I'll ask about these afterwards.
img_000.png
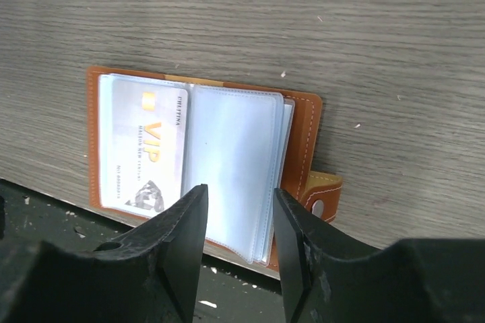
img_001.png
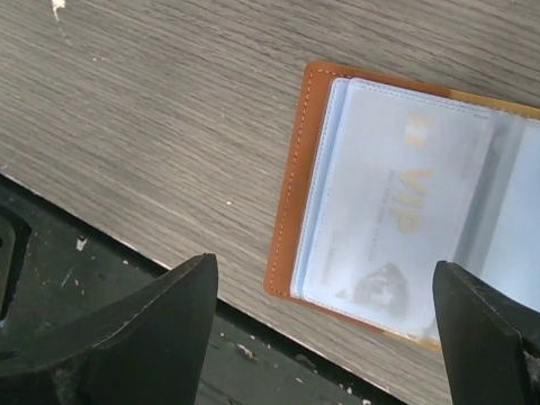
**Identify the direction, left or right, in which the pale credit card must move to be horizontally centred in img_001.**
left

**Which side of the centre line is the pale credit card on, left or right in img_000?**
left

